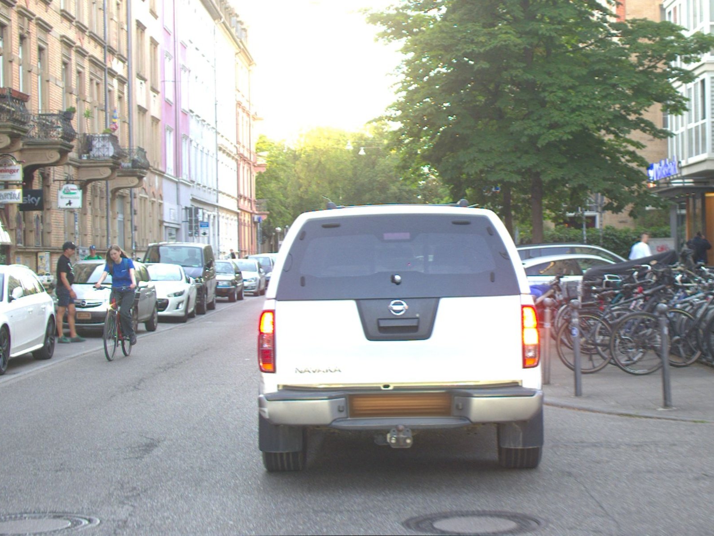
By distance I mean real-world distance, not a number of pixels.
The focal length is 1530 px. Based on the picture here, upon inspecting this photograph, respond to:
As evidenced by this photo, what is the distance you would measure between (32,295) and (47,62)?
2312 cm

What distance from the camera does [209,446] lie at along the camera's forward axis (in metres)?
12.2

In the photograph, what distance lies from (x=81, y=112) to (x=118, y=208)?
483 inches

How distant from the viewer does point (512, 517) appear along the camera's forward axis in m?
8.72

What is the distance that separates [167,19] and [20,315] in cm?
4672

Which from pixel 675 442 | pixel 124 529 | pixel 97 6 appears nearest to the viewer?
pixel 124 529

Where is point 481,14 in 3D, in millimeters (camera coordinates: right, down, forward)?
(2804, -5659, 34409)

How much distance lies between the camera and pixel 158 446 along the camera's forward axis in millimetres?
12332

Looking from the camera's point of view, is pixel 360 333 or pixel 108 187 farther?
pixel 108 187

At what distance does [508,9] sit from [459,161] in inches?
199

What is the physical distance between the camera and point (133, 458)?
11.7 m

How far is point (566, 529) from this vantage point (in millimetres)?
8292

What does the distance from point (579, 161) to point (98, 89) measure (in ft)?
70.5

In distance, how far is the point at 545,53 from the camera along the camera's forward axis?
120 ft

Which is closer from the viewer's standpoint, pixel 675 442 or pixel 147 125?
pixel 675 442

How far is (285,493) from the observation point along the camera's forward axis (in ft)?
31.6

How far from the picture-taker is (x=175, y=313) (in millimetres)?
36245

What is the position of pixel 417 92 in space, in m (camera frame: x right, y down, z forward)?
(1.40, -4.00, 35.05)

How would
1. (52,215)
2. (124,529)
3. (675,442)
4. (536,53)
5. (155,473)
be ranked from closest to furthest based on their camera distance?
1. (124,529)
2. (155,473)
3. (675,442)
4. (536,53)
5. (52,215)

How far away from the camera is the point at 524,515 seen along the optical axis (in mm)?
8680

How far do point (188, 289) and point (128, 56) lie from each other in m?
21.2

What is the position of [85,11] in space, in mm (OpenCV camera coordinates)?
(-8578, -8060, 48424)

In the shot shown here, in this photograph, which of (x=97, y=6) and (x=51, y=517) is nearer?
(x=51, y=517)
